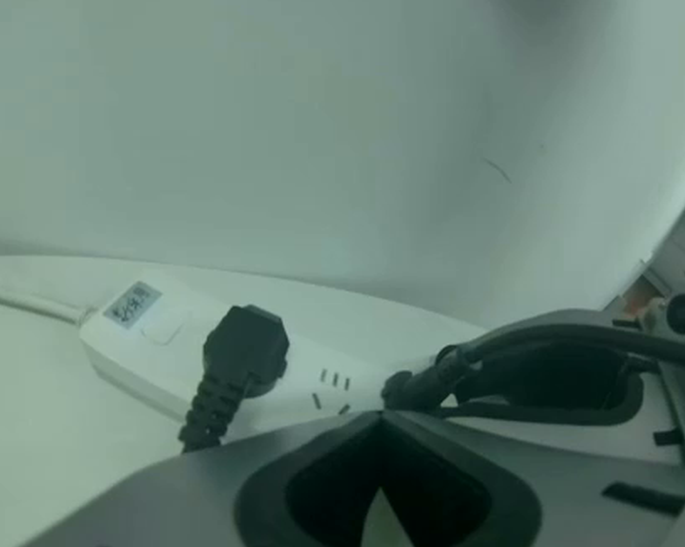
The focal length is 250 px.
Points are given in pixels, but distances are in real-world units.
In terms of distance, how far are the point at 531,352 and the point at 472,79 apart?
0.521 feet

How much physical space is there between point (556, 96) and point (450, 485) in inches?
9.65

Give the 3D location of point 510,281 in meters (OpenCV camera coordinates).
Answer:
(0.190, 0.008, 0.251)

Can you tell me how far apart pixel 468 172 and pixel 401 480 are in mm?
192

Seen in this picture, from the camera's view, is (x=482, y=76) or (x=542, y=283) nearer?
(x=482, y=76)

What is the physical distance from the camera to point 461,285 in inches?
9.42

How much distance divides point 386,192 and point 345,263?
6.2 cm

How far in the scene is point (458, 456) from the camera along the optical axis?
0.060 meters

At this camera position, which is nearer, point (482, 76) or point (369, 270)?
point (482, 76)

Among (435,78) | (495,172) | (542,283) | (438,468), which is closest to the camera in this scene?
(438,468)

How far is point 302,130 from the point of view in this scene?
0.132 meters

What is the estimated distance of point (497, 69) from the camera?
0.118 m

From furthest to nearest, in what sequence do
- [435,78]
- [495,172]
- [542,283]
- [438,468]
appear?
1. [542,283]
2. [495,172]
3. [435,78]
4. [438,468]

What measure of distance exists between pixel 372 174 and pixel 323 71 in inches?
2.58

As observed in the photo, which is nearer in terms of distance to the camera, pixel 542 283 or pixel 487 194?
pixel 487 194

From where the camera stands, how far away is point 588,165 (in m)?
0.175

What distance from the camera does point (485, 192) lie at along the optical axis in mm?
181

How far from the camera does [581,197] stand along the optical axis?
0.199m

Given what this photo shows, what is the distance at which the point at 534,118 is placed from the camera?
0.141 metres

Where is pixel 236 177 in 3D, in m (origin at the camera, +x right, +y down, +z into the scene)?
(-0.062, -0.056, 0.142)

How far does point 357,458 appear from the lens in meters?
0.080

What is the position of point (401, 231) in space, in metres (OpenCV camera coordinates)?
(0.045, -0.033, 0.190)

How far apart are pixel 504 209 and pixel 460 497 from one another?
0.710 ft
